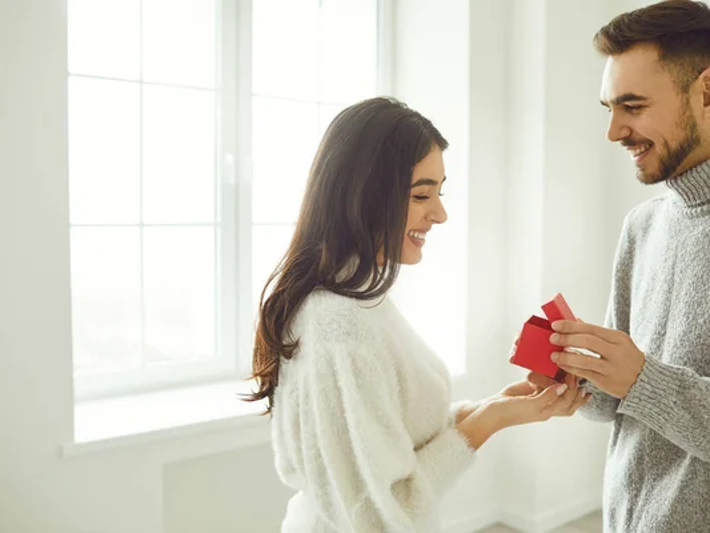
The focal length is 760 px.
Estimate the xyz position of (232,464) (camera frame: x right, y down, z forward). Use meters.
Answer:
(-0.40, 0.65, 2.49)

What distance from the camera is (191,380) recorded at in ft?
9.21

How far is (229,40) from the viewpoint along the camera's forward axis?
2811 millimetres

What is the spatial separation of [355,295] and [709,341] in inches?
25.8

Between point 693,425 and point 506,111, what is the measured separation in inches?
84.1

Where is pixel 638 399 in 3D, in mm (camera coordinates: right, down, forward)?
(487, 228, 1289)

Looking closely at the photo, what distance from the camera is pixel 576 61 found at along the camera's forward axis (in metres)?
3.14

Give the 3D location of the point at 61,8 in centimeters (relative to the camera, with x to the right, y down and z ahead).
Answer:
(-80, -70, 208)

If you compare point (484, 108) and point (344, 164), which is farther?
point (484, 108)

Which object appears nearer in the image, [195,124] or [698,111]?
[698,111]

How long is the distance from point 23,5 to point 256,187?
3.69 feet

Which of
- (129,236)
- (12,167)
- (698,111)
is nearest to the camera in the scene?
(698,111)

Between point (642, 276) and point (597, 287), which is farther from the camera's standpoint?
point (597, 287)

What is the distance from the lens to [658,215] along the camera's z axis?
1.58 metres

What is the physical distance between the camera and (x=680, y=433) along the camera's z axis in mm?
1285

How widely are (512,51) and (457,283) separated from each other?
3.26 feet

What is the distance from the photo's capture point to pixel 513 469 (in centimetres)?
330

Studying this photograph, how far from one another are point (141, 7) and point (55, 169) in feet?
2.80

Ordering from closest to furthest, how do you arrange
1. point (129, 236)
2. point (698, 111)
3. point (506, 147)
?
point (698, 111), point (129, 236), point (506, 147)

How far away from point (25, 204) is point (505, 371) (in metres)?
2.05

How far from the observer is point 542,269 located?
309 cm

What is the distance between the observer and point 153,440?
7.38 ft

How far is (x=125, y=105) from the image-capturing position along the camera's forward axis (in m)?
2.62
